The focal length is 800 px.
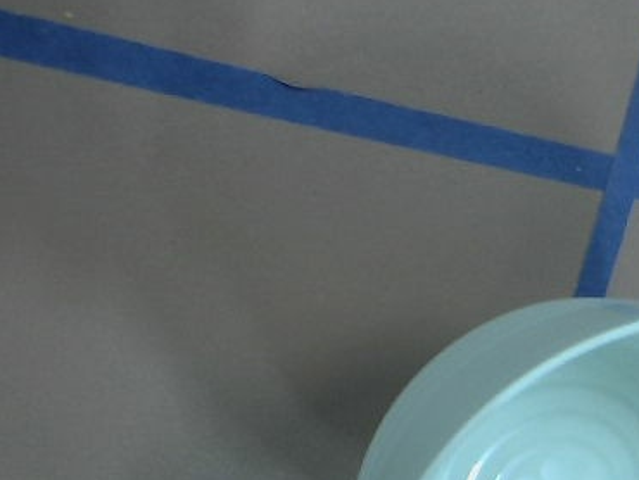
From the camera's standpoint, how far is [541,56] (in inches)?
7.78

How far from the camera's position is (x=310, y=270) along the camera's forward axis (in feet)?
0.646

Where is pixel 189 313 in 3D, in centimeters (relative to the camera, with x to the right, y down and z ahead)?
(-3.1, 1.7, 19.2)

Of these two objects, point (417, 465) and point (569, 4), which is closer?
point (417, 465)

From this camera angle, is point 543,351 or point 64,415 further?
point 64,415

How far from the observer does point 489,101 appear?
0.647 feet

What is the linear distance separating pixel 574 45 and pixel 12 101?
13.4 centimetres

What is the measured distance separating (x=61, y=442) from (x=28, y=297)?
0.037 m

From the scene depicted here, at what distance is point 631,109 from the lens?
20.8cm

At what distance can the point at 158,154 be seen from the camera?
0.592 feet

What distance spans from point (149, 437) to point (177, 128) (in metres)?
0.076

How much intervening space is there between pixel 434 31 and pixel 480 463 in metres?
0.105

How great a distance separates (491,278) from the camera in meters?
0.210

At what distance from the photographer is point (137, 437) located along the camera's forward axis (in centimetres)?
19.7

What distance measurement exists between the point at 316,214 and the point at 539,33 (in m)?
0.071

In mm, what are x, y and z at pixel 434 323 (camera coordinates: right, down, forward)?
(29, 21, 209)

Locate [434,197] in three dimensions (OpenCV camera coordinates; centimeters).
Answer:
(2.9, -1.1, 20.0)

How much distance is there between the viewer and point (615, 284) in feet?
0.723

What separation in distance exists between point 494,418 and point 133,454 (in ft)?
0.286

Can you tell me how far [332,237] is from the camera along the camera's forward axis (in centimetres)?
19.6

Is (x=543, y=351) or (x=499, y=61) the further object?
(x=499, y=61)
